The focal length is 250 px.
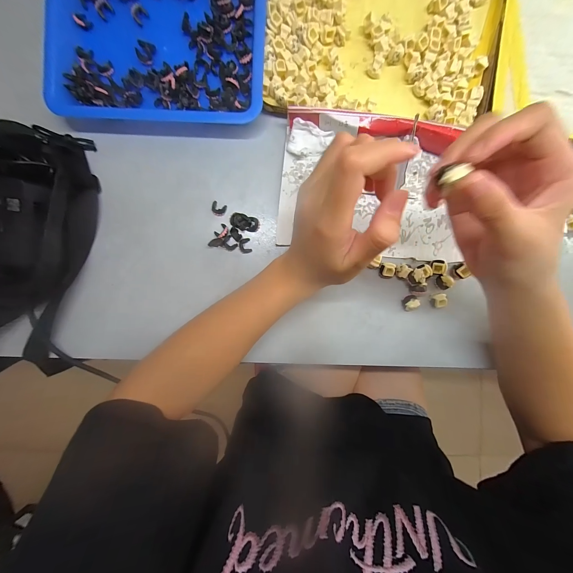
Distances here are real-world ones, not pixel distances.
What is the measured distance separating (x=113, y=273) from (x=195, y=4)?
11.80 inches

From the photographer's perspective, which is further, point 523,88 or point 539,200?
point 523,88

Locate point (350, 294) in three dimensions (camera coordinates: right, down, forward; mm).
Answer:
(72, 9, 285)

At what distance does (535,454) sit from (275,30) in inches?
20.02

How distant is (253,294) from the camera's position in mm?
231

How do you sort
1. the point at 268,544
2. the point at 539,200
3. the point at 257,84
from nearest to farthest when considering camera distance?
the point at 539,200 < the point at 268,544 < the point at 257,84

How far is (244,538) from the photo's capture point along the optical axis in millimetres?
202

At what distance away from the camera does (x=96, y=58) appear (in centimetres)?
26.9

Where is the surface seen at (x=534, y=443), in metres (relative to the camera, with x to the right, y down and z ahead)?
(0.259, 0.164, 0.264)

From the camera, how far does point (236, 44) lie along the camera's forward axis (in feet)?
0.87

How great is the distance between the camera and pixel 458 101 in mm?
259

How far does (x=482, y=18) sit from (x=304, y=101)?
0.21 metres

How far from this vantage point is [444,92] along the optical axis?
26.2cm

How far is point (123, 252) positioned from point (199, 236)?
8.8cm

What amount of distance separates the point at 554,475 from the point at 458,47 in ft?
1.40

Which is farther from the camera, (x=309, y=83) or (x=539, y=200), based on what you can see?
(x=309, y=83)

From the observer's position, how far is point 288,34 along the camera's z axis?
258 millimetres

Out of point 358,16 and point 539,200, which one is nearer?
point 539,200

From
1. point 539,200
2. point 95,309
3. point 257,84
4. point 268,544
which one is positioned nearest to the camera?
point 539,200

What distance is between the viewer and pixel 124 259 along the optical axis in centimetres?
27.9

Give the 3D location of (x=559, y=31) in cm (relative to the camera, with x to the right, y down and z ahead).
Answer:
(28.7, -26.8, 26.5)

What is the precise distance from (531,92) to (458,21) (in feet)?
0.35

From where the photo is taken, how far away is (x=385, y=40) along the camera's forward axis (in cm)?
25.8
